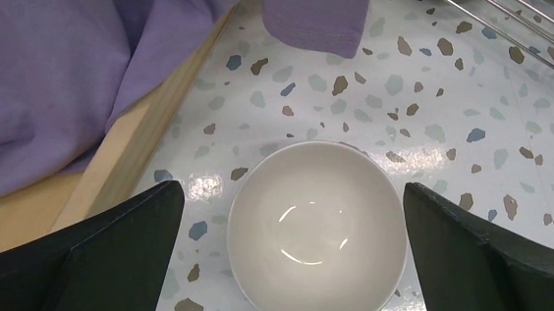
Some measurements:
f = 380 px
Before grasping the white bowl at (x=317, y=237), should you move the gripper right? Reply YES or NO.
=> YES.
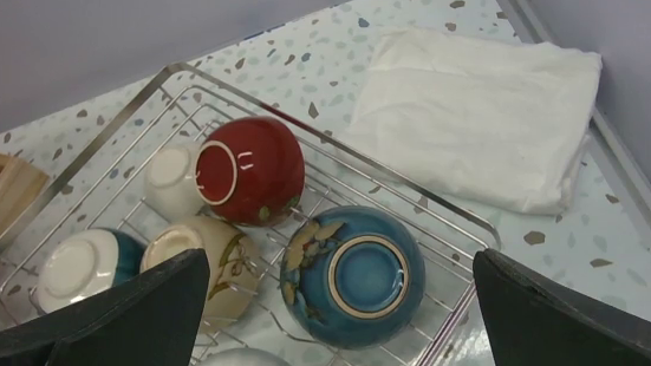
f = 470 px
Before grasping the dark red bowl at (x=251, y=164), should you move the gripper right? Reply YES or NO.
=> NO.
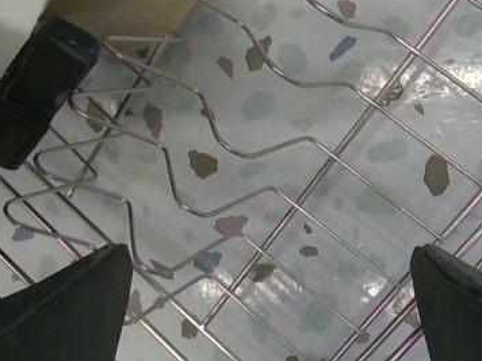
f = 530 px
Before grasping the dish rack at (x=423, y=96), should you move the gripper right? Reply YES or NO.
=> YES.
